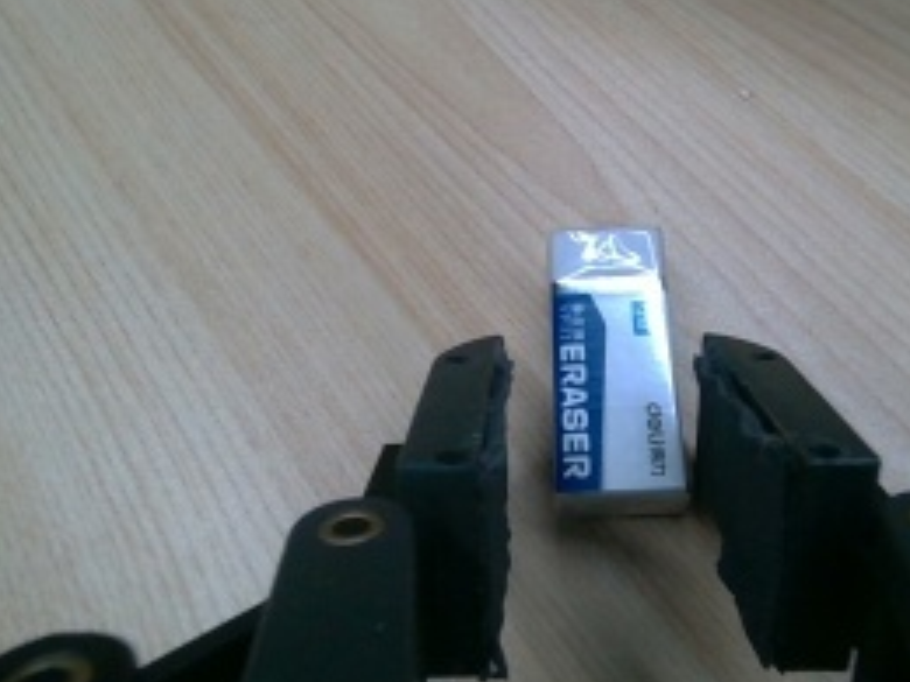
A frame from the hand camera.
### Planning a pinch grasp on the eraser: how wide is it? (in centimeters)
About 1.6 cm, judging by the image.

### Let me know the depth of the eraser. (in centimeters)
Somewhere near 10.6 cm.

